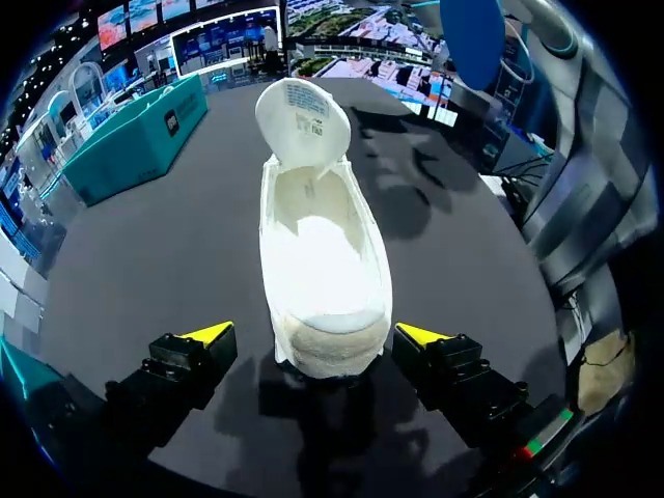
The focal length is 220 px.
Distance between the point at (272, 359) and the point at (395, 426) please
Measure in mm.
Roughly 129mm.
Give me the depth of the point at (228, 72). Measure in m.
Roughly 3.232m.
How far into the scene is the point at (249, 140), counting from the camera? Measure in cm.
Roughly 37.6cm.
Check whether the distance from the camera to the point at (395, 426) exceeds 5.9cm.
Yes.
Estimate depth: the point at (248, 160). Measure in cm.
Roughly 33.5cm.
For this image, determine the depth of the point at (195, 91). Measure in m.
Roughly 0.406m.
